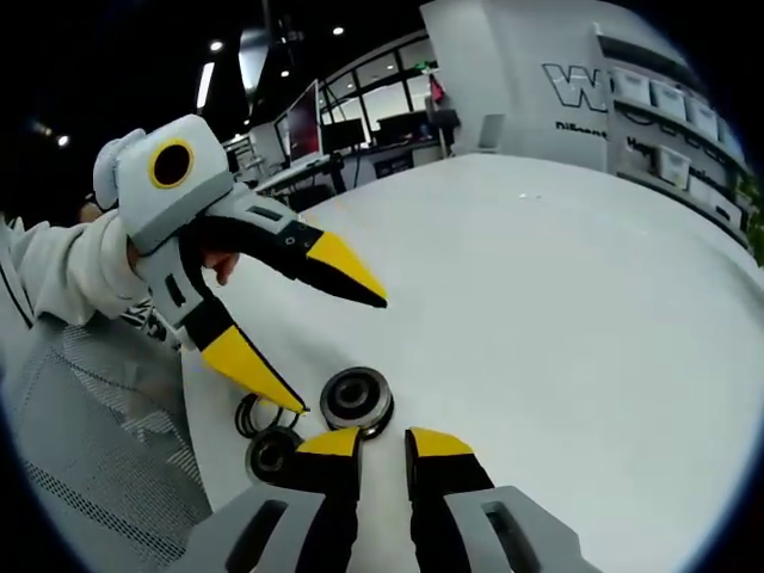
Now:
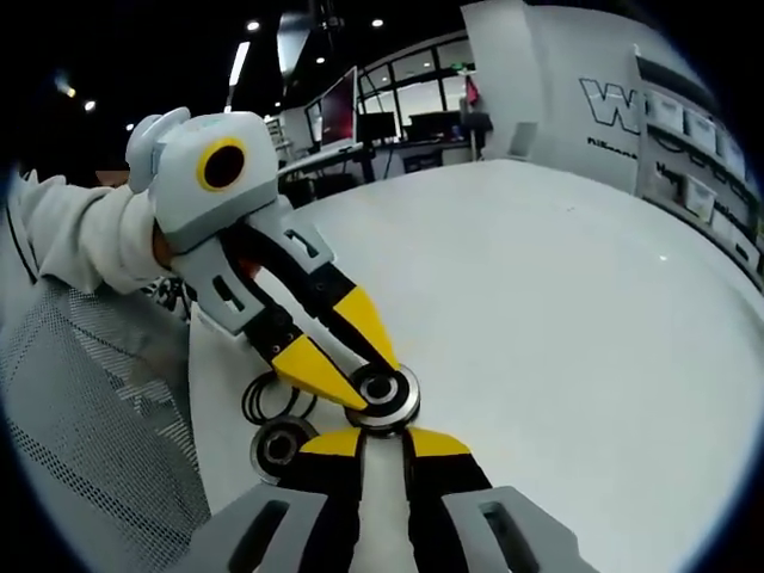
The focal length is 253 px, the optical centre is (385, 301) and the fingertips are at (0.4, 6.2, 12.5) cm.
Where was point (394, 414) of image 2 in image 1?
[367, 416]
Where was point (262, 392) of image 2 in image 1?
[251, 408]
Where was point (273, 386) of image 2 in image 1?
[260, 401]
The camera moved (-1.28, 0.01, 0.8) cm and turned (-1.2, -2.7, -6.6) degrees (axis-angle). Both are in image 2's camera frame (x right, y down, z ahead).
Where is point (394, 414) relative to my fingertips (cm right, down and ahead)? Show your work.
Same point in image 1: (367, 416)
Lens distortion: too large to triangulate
Depth ~ 11.7 cm
Right of the camera ~ 0.4 cm
Down from the camera ~ 5.6 cm
Offset = (right, down, depth) - fingertips = (0.4, 5.6, 11.7) - (0.4, 6.2, 12.5) = (0.0, -0.6, -0.8) cm
Is that point where the fingertips would close? yes
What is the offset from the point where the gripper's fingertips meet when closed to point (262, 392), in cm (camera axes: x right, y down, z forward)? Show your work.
Same point in image 1: (251, 408)
Lens distortion: too large to triangulate
Depth ~ 15.6 cm
Right of the camera ~ -8.8 cm
Down from the camera ~ 6.4 cm
Offset = (right, down, depth) - fingertips = (-8.8, 6.4, 15.6) - (0.4, 6.2, 12.5) = (-9.2, 0.2, 3.1) cm
Is that point where the fingertips would close? no
